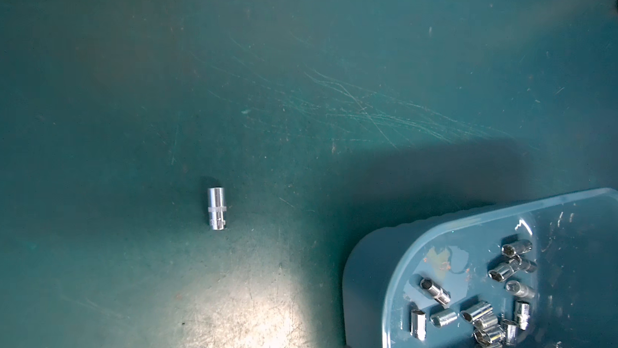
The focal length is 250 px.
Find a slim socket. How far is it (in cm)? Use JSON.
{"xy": [481, 309], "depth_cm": 23.5}
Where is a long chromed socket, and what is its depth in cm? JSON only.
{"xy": [431, 287], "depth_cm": 21.5}
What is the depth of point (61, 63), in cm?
13.9
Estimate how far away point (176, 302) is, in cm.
16.5
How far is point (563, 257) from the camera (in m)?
0.234
